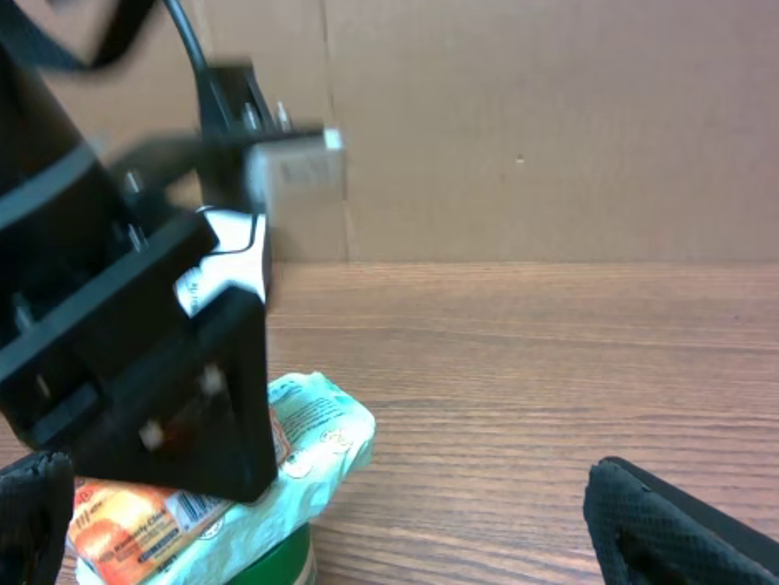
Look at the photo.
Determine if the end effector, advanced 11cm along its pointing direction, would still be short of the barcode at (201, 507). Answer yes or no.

No

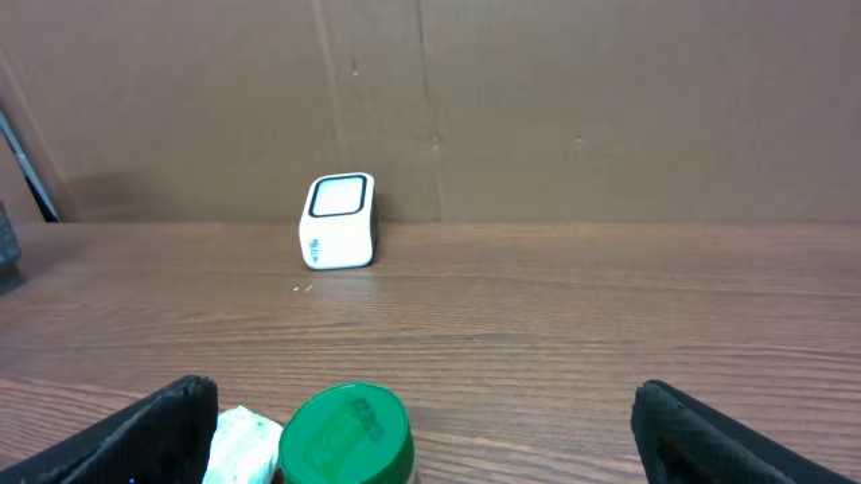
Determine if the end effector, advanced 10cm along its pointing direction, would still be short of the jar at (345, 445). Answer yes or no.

No

